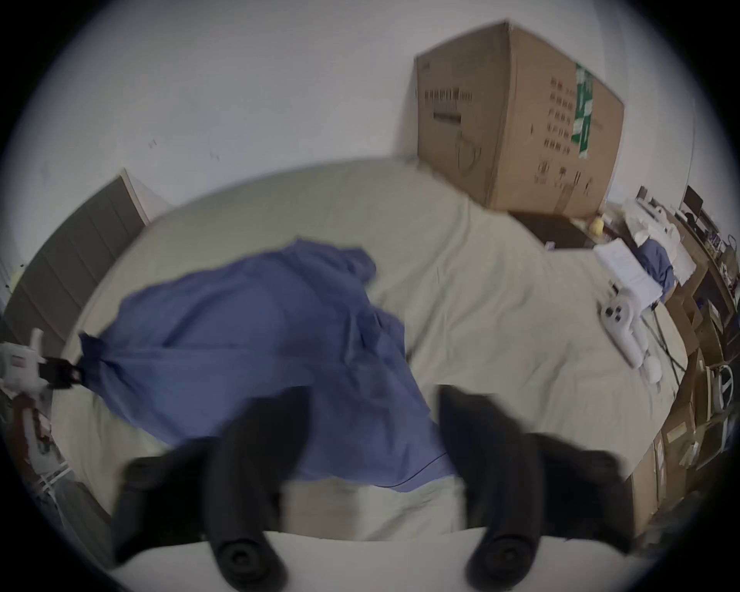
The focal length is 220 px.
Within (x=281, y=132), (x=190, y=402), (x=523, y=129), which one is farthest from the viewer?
(x=281, y=132)

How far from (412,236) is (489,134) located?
13.10 inches

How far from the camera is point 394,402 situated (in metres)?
0.18

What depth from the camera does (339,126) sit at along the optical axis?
0.74 m

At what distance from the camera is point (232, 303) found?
0.925 ft

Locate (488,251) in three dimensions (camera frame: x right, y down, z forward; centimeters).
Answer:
(21.0, -7.9, 34.6)

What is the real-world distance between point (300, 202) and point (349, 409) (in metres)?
0.51

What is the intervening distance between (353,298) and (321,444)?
0.523 feet

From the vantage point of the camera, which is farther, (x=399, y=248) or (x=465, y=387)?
(x=399, y=248)

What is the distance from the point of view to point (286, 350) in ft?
0.76

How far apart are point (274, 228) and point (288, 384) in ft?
1.17

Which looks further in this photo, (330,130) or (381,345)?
(330,130)

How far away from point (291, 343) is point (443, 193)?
1.705 ft

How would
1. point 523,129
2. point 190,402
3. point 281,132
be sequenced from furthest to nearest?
1. point 281,132
2. point 523,129
3. point 190,402

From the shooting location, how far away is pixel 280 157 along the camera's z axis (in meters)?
0.80

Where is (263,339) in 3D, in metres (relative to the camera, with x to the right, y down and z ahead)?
(-0.128, 0.051, 0.241)

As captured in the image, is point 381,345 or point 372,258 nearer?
point 381,345

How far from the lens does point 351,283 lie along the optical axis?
265mm

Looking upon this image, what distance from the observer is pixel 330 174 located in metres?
0.68

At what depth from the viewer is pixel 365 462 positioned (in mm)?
145

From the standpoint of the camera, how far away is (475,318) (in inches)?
10.08

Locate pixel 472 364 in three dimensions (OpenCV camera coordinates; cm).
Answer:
(11.3, 7.4, 21.7)

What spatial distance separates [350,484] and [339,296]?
0.20m
